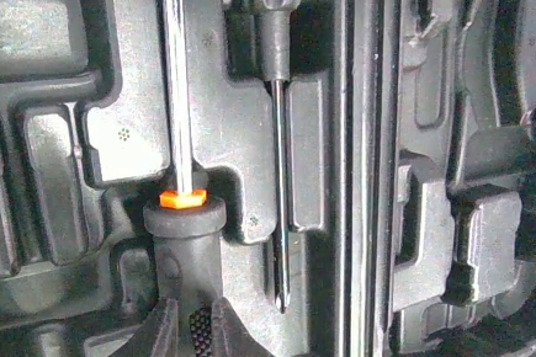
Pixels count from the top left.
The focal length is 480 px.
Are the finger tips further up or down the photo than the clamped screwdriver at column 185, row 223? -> down
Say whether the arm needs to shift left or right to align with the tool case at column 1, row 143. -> left
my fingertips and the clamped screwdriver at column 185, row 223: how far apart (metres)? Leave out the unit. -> 0.032
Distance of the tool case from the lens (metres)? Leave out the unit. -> 0.118
